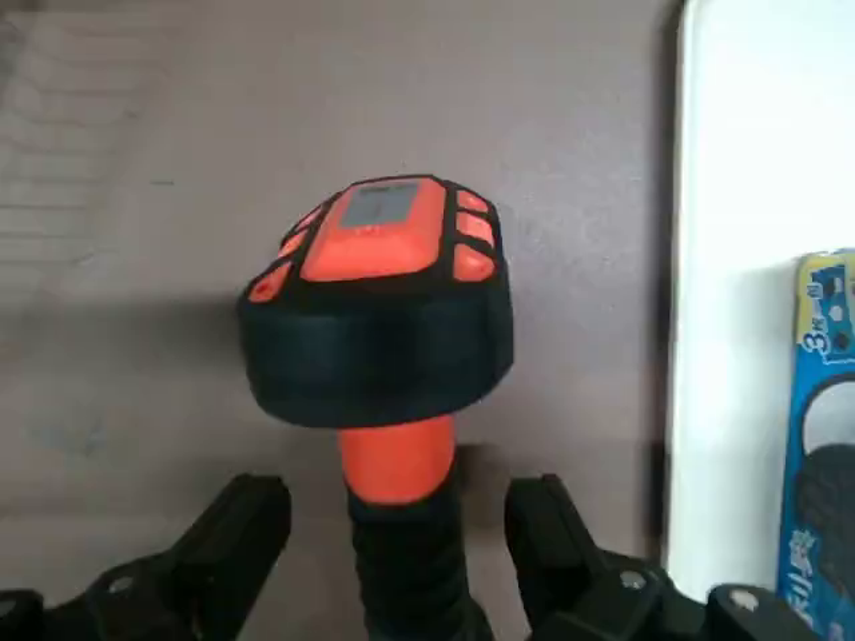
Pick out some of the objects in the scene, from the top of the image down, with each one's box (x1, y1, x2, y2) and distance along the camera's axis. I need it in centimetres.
- white tray: [667, 0, 855, 598], 18.6 cm
- blue product package: [778, 250, 855, 641], 18.1 cm

